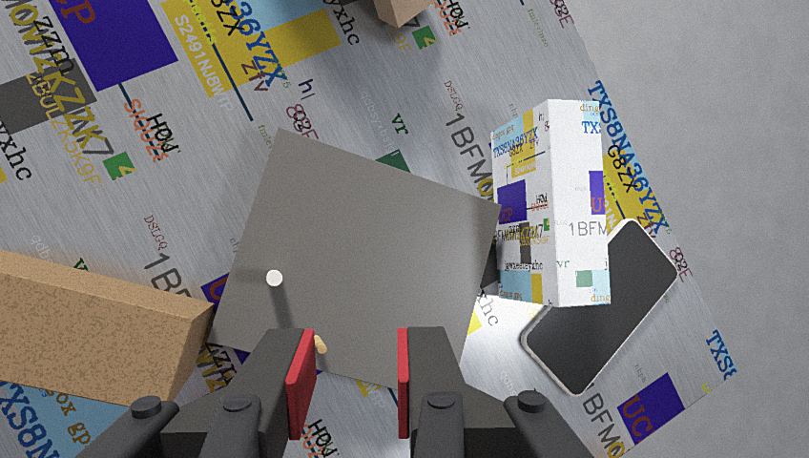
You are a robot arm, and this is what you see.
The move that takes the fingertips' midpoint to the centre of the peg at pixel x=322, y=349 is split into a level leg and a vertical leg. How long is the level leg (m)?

0.04 meters

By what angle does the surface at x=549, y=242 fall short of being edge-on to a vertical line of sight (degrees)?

0°

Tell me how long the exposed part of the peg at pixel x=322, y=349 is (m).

0.04 meters

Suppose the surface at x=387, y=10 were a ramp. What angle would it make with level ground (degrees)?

89°

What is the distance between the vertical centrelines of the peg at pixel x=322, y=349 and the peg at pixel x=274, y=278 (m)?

0.05 meters

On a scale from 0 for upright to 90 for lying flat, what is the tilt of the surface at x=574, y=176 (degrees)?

90°

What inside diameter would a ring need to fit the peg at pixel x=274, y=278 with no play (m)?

0.01 meters

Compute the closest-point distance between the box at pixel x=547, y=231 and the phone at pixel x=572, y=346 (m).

0.01 meters

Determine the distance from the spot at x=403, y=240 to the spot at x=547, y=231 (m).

0.11 meters

